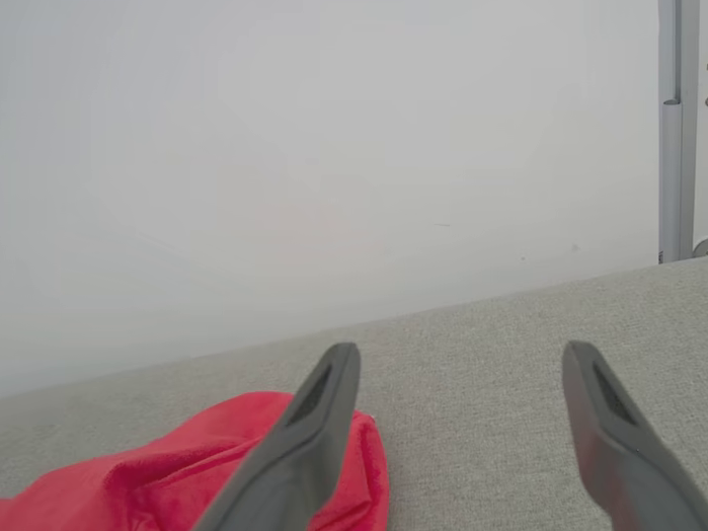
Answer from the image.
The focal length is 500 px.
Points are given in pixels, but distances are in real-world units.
the point at (x=194, y=255) distance from the point at (x=675, y=84): 614 mm
the point at (x=538, y=180) distance from the point at (x=604, y=141): 85 mm
the point at (x=83, y=272) distance from the point at (x=59, y=115): 191 mm
camera depth of the point at (x=59, y=115): 587 mm
front-most of the point at (x=83, y=272), the point at (x=675, y=84): the point at (x=675, y=84)
